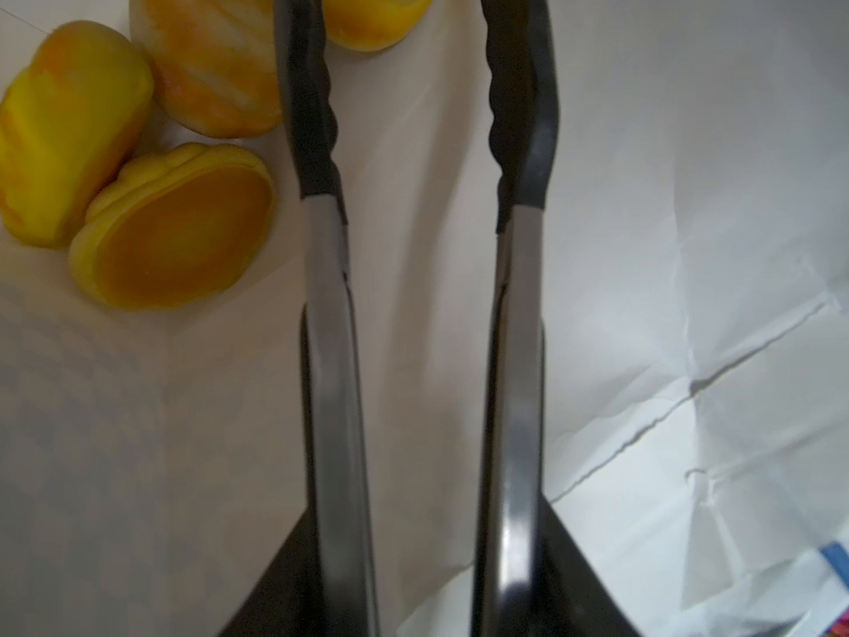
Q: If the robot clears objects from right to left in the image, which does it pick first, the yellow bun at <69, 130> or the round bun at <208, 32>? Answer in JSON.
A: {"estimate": "the round bun"}
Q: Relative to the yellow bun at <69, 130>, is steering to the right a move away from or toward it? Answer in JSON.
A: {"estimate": "away from"}
